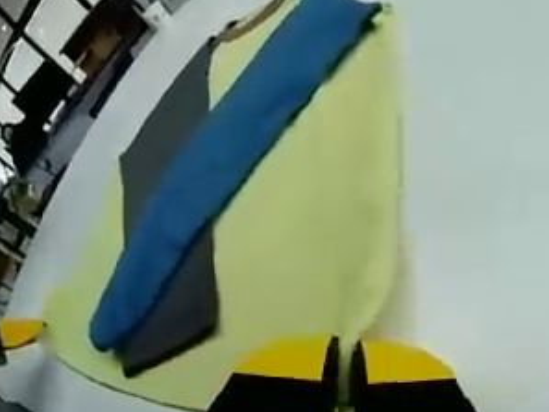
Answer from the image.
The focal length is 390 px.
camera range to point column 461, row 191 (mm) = 135
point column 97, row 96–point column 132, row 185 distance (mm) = 2176
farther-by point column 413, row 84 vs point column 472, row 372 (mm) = 86
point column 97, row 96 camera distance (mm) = 2222
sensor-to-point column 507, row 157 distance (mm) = 127
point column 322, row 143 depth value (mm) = 207
